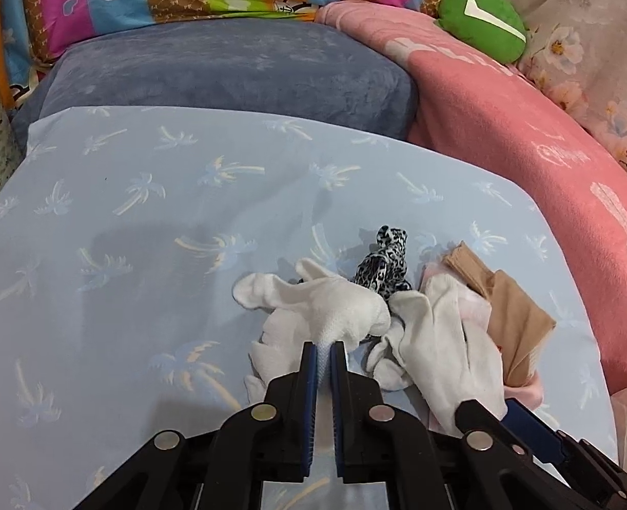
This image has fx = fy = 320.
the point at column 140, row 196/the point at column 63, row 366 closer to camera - The point at column 63, row 366
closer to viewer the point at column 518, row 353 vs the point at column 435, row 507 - The point at column 435, row 507
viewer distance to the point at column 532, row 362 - 17cm
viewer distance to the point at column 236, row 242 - 22cm
